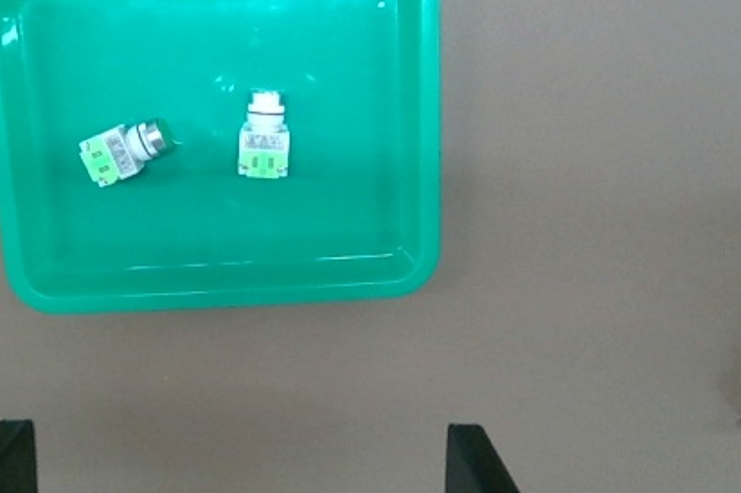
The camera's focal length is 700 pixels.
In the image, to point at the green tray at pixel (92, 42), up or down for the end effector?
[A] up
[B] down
[A] up
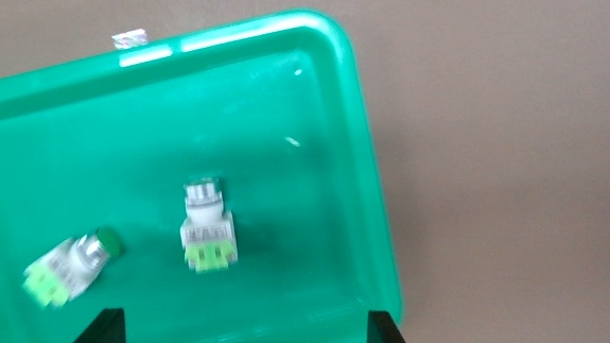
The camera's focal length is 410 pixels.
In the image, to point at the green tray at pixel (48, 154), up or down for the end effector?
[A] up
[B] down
[A] up
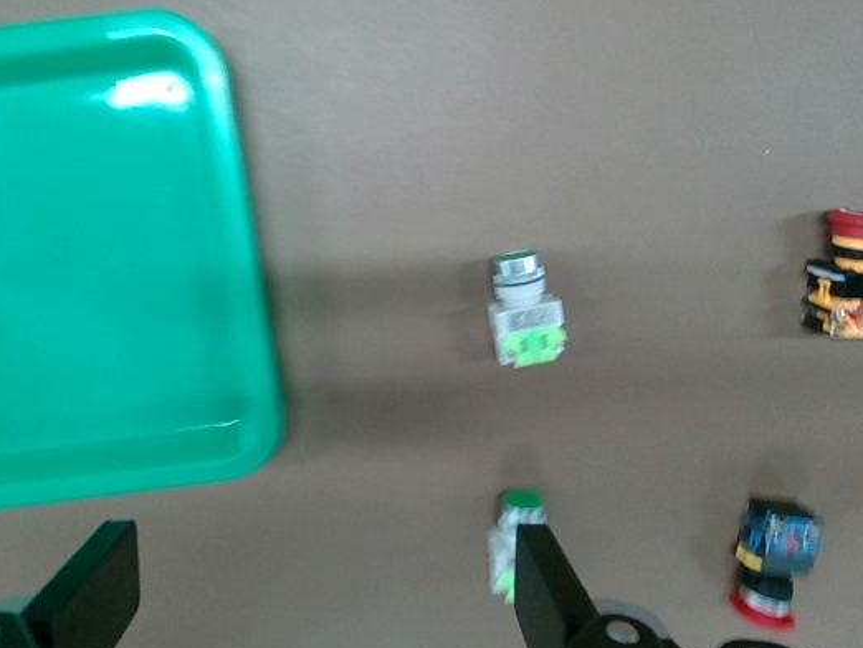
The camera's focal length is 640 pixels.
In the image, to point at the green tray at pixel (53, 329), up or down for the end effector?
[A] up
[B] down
[A] up
